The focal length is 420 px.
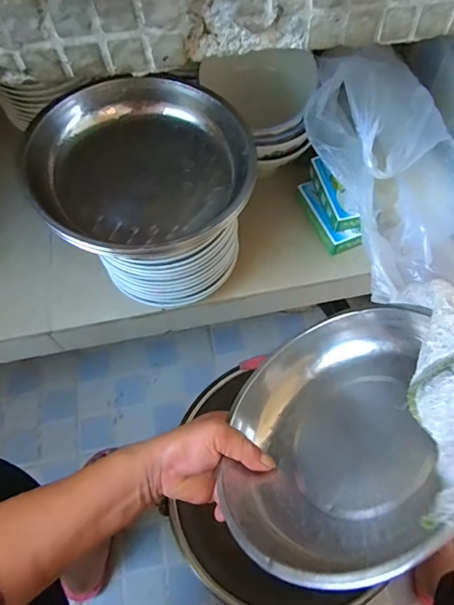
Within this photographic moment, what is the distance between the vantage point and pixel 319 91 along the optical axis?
0.501 metres

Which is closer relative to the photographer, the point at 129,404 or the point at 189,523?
the point at 189,523

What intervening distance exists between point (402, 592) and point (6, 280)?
0.775 m

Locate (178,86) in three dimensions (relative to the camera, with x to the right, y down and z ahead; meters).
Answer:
(-0.052, -0.237, 0.472)

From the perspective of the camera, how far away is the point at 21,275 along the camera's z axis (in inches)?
23.74

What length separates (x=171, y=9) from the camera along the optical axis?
26.7 centimetres

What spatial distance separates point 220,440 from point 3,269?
1.405 ft

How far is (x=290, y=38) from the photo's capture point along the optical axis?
0.299m

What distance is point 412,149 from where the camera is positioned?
0.480 meters

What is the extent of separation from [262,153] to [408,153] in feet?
0.600

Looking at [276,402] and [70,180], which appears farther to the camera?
[70,180]

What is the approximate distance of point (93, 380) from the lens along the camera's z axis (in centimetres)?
90.5

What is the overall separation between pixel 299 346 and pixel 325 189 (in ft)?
0.875

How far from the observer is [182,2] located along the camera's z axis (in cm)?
26.6

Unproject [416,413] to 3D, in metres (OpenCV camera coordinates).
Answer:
(0.137, 0.080, 0.292)

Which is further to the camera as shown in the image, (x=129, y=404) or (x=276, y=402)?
(x=129, y=404)

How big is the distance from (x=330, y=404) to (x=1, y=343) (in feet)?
1.401

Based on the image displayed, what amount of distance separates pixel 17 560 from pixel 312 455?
0.242m

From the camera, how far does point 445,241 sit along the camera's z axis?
536 mm

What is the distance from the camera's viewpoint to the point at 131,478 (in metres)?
0.359

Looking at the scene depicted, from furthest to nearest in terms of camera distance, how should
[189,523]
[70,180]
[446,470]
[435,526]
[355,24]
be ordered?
1. [189,523]
2. [70,180]
3. [355,24]
4. [446,470]
5. [435,526]

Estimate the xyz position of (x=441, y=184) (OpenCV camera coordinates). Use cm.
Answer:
(28.0, -15.4, 53.2)

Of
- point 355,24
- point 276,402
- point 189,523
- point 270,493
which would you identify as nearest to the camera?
point 355,24
